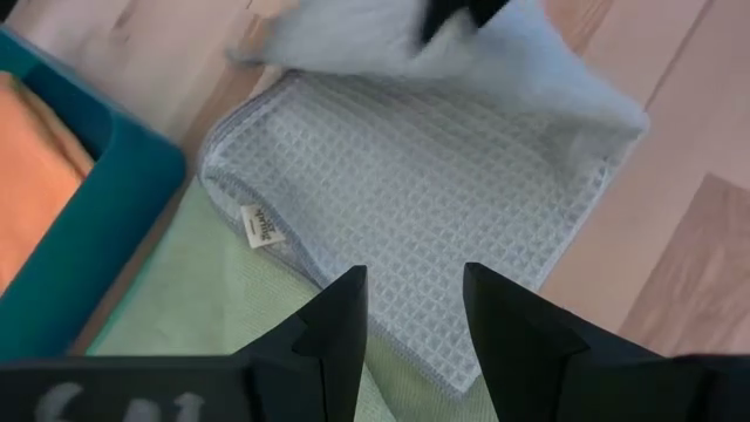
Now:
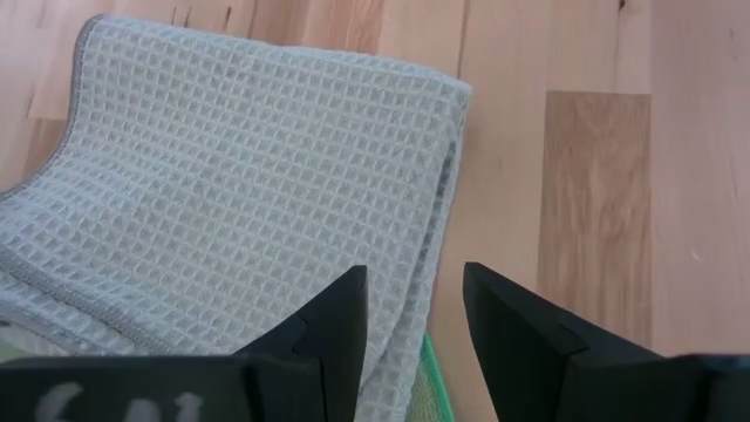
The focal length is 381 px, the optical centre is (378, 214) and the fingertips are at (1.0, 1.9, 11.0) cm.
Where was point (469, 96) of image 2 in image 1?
[642, 136]
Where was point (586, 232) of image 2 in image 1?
[684, 303]
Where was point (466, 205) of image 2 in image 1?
[587, 243]
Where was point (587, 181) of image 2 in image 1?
[705, 263]
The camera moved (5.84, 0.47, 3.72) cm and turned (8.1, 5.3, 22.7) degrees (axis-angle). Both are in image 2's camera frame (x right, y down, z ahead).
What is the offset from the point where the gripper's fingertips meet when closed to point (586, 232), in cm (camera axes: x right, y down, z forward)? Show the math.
Match in image 1: (684, 303)
Lens distortion: small
Corrected for the turn = (684, 303) rotated by (-8.1, -5.3, -22.7) degrees = (656, 238)
Parallax in x = 656 − 586 = 70 px
Pixels from centre = 656 − 378 = 278 px
Depth = (focal length × move right − pixels from centre × move ahead) / parallax = (381 × 5.84 − 278 × 3.72) / 70 = (2225.04 − 1034.16) / 70 = 1190.88 / 70 = 17.0 cm
Right of the camera = (x − centre x) × depth / focal length = (586 − 378) × 17.0 / 381 = 9.3 cm
Down from the camera = (y − centre y) × depth / focal length = (232 − 214) × 17.0 / 381 = 0.8 cm
Offset = (right, down, depth) − fingertips = (9.3, 0.8, 17.0) − (1.0, 1.9, 11.0) = (8.3, -1.1, 6.0) cm
Would the fingertips close on that exact spot? no
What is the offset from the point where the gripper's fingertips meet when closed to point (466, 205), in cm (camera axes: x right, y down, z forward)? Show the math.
Match in image 1: (587, 243)
Lens distortion: small
Corrected for the turn = (587, 243) rotated by (-8.1, -5.3, -22.7) degrees = (551, 220)
Parallax in x = 551 − 466 = 85 px
Pixels from centre = 551 − 378 = 173 px
Depth = (focal length × move right − pixels from centre × move ahead) / parallax = (381 × 5.84 − 173 × 3.72) / 85 = (2225.04 − 643.56) / 85 = 1581.48 / 85 = 18.6 cm
Right of the camera = (x − centre x) × depth / focal length = (466 − 378) × 18.6 / 381 = 4.3 cm
Down from the camera = (y − centre y) × depth / focal length = (205 − 214) × 18.6 / 381 = -0.4 cm
Offset = (right, down, depth) − fingertips = (4.3, -0.4, 18.6) − (1.0, 1.9, 11.0) = (3.3, -2.3, 7.6) cm
Would the fingertips close on that exact spot? no
